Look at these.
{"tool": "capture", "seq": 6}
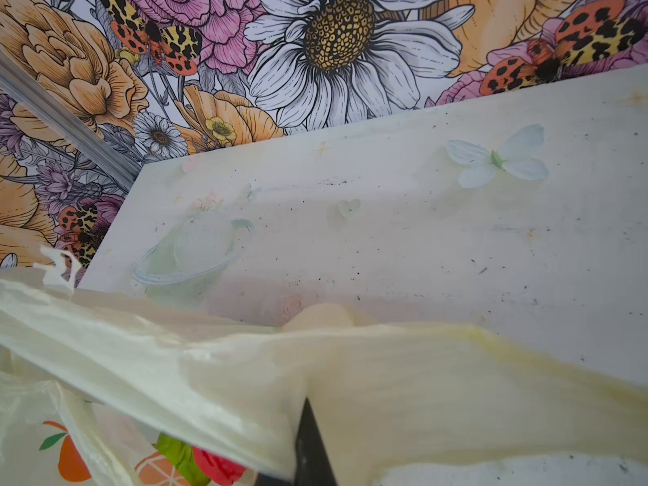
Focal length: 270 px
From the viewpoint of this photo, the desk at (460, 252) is 330mm away.
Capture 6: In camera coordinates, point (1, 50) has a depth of 467mm.
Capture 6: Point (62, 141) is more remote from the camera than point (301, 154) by 82mm.
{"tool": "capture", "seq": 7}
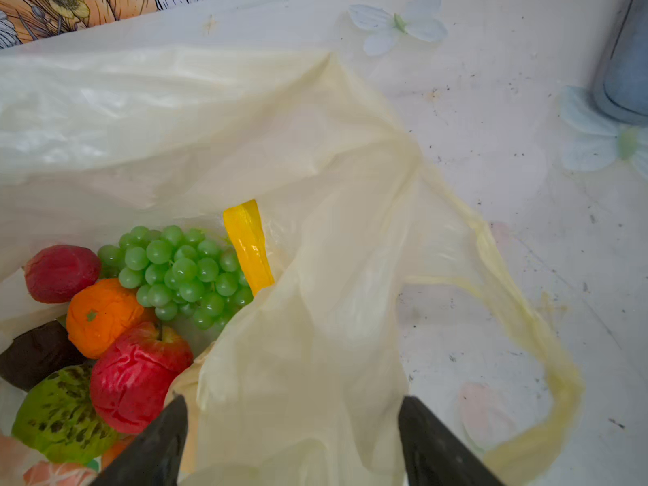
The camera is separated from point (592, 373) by 212mm.
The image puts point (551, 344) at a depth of 218mm.
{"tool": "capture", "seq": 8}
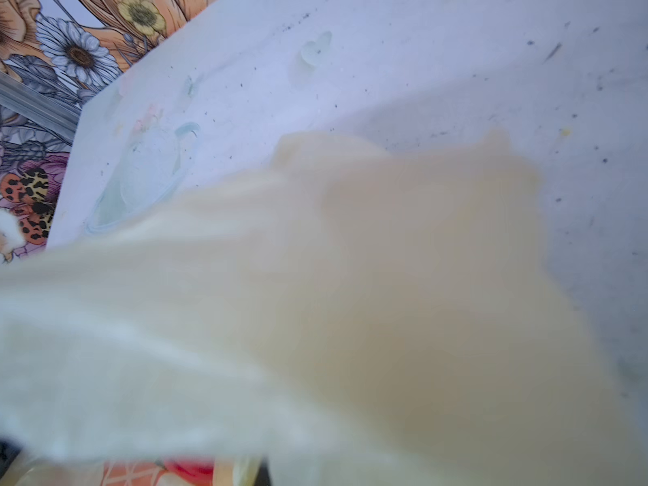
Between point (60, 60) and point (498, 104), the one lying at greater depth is point (60, 60).
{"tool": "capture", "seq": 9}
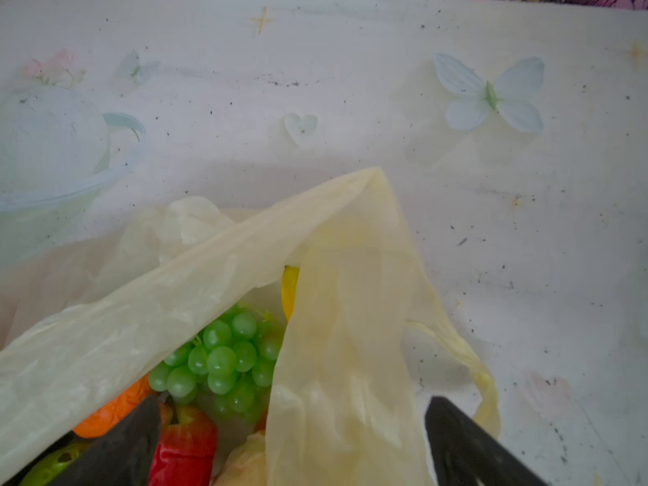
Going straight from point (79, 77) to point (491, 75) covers 440mm.
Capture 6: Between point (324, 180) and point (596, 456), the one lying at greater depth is point (324, 180).
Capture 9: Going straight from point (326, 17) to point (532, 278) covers 320mm.
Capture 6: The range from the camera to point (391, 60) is 416mm.
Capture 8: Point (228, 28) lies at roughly 356mm from the camera.
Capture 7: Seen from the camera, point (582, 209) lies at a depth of 250mm.
